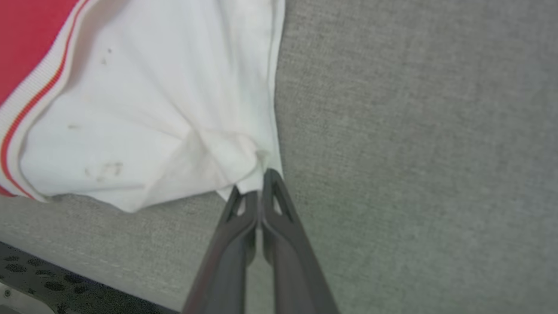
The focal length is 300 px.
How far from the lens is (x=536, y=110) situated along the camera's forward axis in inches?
5.41

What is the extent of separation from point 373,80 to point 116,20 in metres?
0.125

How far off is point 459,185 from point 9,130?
22.2cm

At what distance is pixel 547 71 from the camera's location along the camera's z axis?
13.6 centimetres

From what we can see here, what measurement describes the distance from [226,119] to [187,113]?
0.77 inches

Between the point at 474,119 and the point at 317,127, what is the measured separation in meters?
0.071

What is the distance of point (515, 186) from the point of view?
0.139 meters

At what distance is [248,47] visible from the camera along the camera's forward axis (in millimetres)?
131

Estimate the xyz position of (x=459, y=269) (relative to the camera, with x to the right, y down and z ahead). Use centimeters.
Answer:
(8.4, 5.3, 14.1)

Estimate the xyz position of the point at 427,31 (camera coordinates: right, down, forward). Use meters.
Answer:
(0.066, -0.056, 0.134)

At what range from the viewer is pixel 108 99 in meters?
0.135

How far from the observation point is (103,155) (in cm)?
13.5

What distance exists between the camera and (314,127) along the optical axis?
13.5cm

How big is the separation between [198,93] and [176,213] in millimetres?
61

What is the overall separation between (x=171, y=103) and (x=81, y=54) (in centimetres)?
5.4

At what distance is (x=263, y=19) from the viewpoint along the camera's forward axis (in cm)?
12.9

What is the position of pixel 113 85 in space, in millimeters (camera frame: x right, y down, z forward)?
(-80, -35, 135)

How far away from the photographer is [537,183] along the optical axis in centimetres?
14.0
